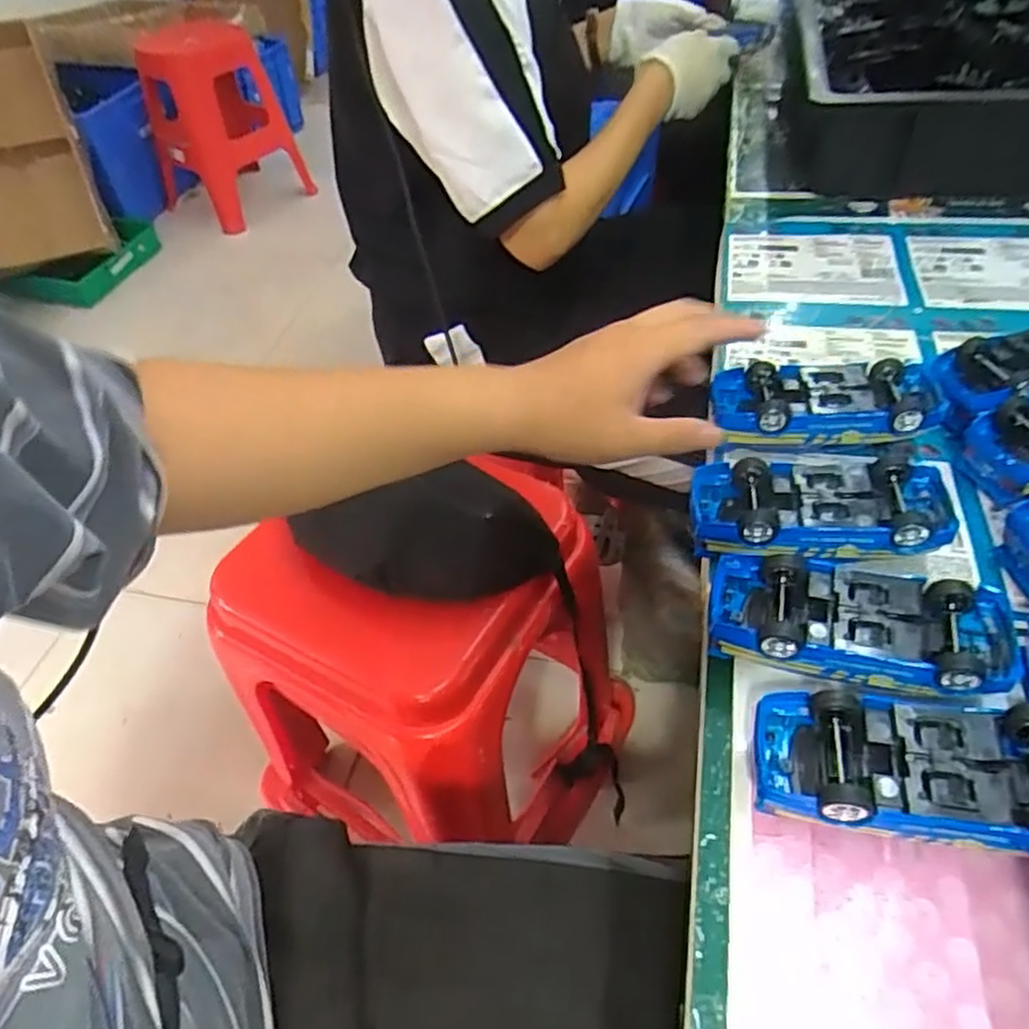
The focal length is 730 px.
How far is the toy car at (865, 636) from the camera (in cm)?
35.6
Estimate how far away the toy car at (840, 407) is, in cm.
46.9
